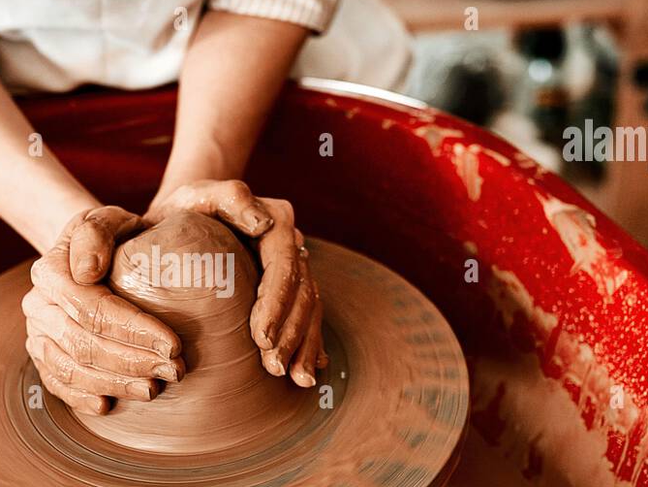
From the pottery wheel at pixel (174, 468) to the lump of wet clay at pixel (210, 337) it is 8.0 cm.
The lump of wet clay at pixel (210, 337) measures 13.8 cm across.
